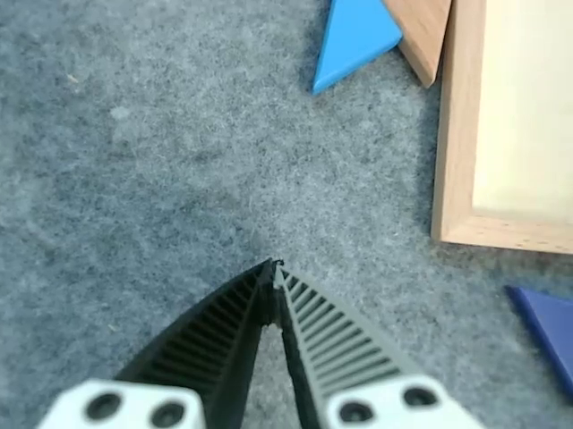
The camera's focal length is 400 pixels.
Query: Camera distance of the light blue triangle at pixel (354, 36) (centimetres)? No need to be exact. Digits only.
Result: 13
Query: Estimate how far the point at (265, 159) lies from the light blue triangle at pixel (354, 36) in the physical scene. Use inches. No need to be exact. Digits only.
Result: 2
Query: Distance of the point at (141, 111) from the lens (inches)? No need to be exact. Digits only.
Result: 5
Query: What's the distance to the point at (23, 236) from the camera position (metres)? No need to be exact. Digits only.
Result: 0.13
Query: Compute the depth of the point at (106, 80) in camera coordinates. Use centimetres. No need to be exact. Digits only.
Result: 14
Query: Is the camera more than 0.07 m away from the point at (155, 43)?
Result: Yes.
